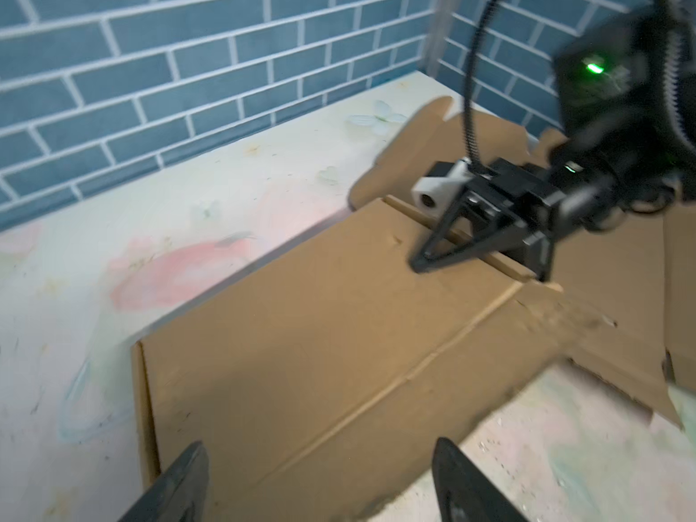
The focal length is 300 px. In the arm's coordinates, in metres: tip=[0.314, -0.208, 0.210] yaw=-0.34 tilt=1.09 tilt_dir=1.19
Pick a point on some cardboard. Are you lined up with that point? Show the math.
Cardboard: at (318, 357)
Spot straight below the gripper: (301, 478)
Offset right in the picture ~ 0.011 m
Offset up in the picture ~ 0.072 m
Picture right, in the arm's axes = (cos(yaw), sin(yaw)) = (cos(-0.34), sin(-0.34)) = (0.943, -0.333)
Picture up, in the arm's axes = (-sin(yaw), cos(yaw)) = (0.333, 0.943)
Move = offset right * picture right + offset up * picture up = 0.011 * (0.943, -0.333) + 0.072 * (0.333, 0.943) = (0.034, 0.064) m
Target = tip + move = (0.314, -0.208) + (0.034, 0.064) = (0.348, -0.144) m
Length of the move = sqrt(0.034**2 + 0.064**2) = 0.072 m
Lined up (within 0.02 m)? 0.072 >= 0.02, so no
